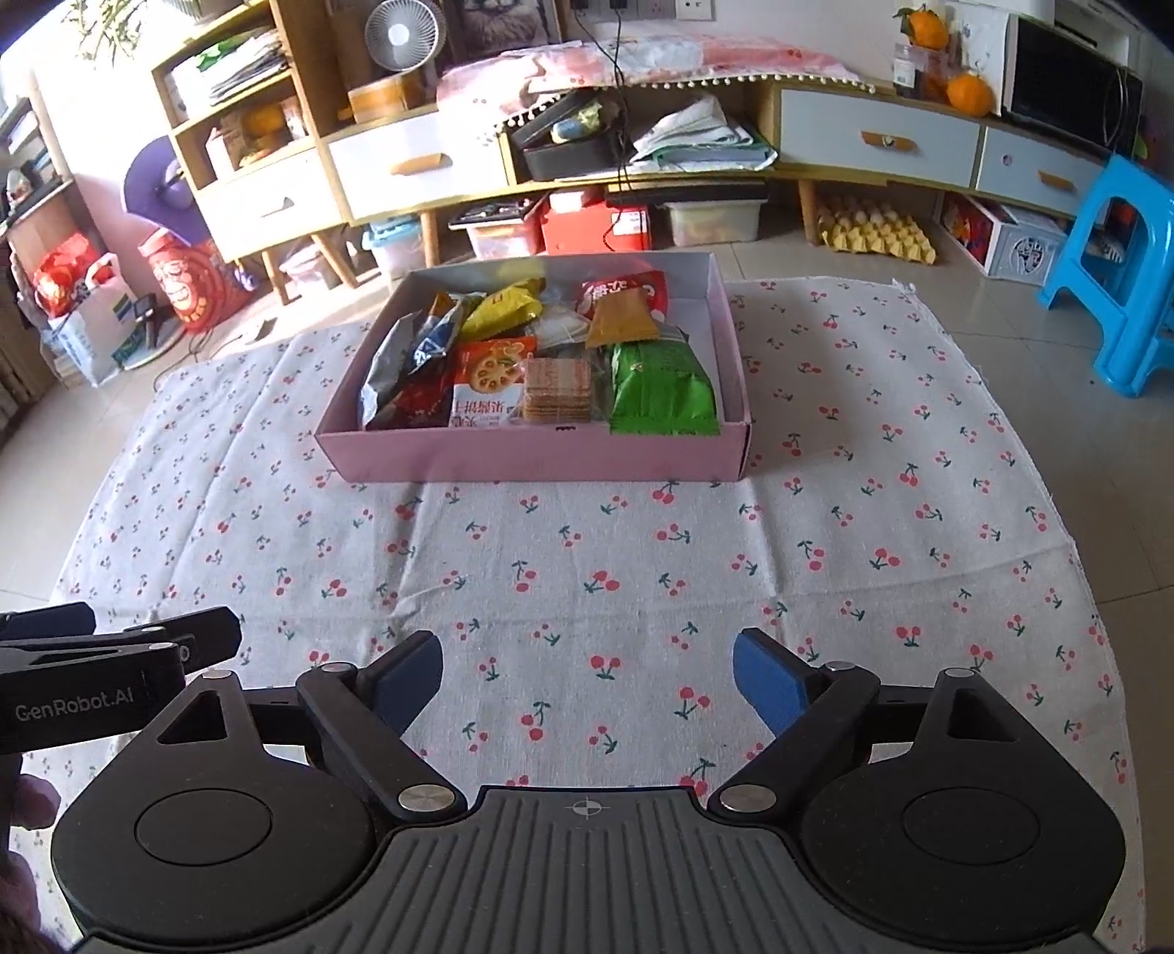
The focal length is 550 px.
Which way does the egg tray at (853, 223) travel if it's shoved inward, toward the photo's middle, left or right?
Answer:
left
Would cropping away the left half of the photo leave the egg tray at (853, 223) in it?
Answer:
yes
